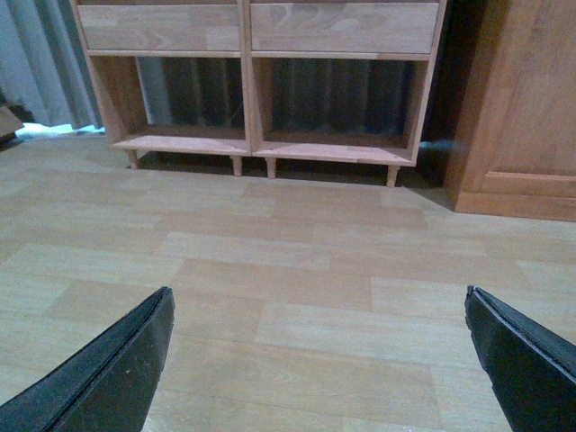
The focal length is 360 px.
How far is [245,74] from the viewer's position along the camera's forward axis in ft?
3.960

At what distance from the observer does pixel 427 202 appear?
1.199 m

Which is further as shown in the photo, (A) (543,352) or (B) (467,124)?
(B) (467,124)

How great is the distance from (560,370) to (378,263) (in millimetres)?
885

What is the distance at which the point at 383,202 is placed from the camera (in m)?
1.204

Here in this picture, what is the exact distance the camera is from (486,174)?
1101mm

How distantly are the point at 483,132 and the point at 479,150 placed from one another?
55 millimetres

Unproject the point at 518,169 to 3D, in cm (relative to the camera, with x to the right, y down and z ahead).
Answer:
(70.2, -15.4, 108.1)

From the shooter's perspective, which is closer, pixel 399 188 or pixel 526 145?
pixel 526 145

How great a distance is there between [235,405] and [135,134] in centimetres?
128.6

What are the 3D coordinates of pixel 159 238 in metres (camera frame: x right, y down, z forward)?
(-0.365, 0.053, 1.017)

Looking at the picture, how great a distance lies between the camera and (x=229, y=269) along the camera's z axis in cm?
91.3

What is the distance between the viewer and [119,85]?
1444 millimetres

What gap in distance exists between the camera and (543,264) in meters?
0.929

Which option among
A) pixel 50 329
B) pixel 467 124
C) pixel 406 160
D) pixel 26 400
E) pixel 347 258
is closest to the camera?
pixel 26 400

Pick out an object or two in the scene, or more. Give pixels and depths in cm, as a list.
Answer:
- cabinet (521, 108): 99.5 cm

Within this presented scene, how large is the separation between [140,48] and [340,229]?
924mm

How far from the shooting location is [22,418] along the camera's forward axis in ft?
0.192
